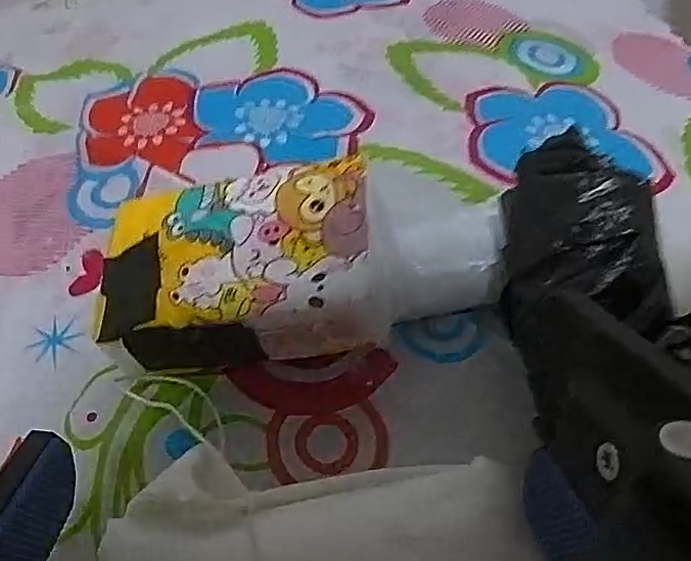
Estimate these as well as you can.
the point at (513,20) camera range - 29.1cm
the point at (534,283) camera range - 14.1cm
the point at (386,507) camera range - 11.4cm
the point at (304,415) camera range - 15.5cm
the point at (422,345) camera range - 16.8cm
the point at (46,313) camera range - 17.6cm
